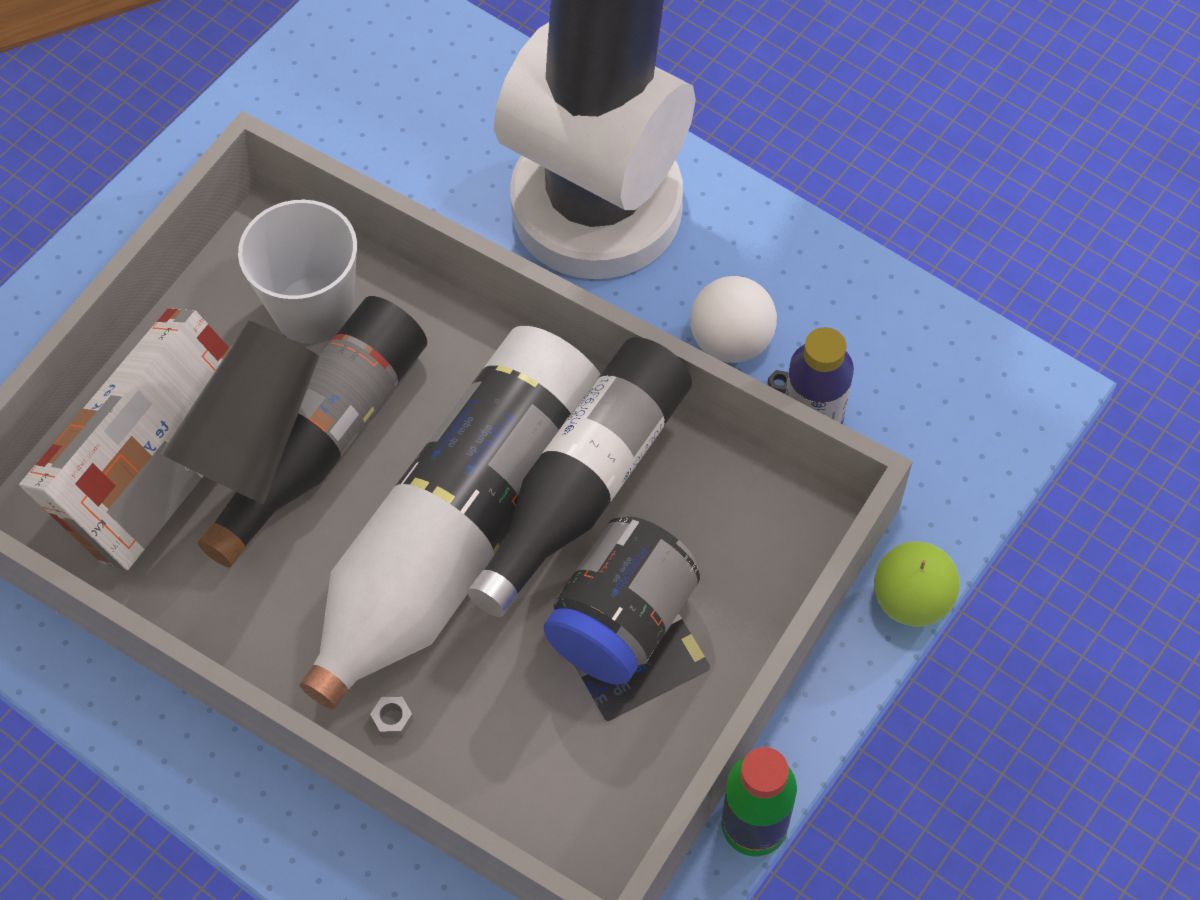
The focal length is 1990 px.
please estimate depth for the cup at (246, 412)
(in meters) Number only. 1.39
How far is pixel (341, 465) from me, looking through this camera in meters? Number only. 1.51
What's the as-the-crow-flies distance from the cup at (246, 412) to the jar at (622, 599) in meters? Number only. 0.29
Which one is more distant from the lens: the jar at (622, 599) or pixel (431, 197)? pixel (431, 197)
Tell me the distance between the camera and the bottle at (822, 373). (in meters) Number only. 1.45
